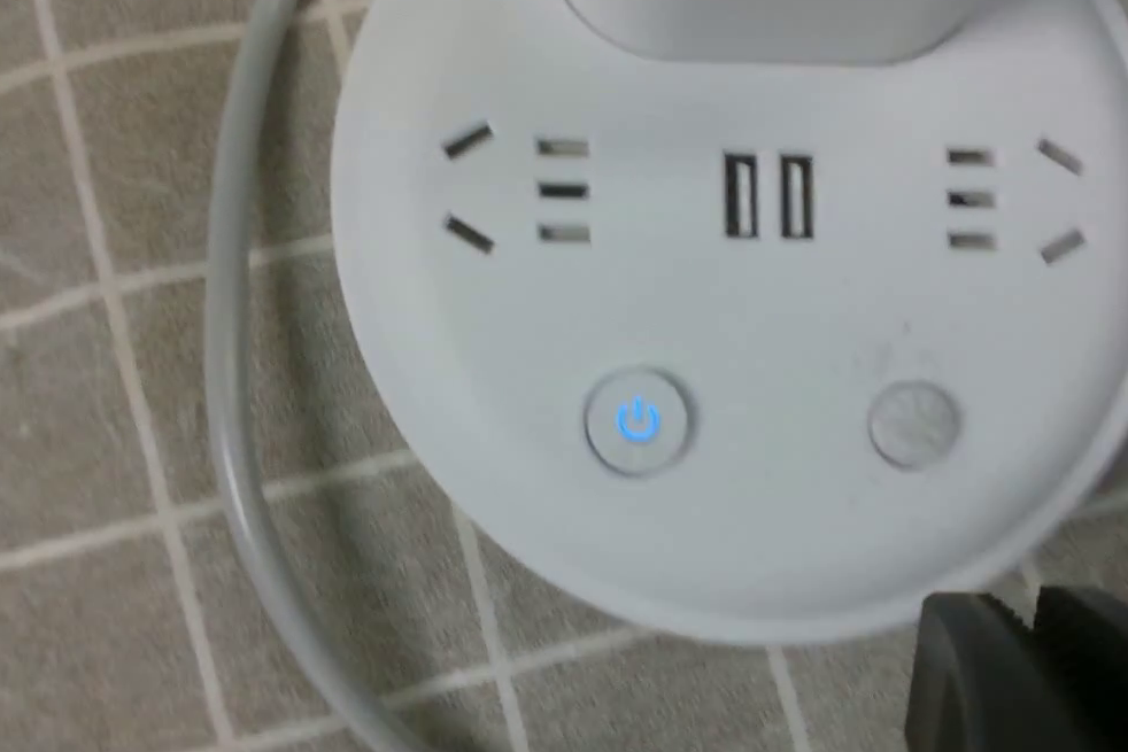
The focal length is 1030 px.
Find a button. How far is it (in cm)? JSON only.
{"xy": [635, 403], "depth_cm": 15.2}
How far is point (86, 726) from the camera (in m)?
0.175
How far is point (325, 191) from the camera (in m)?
0.181
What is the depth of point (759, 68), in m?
0.158
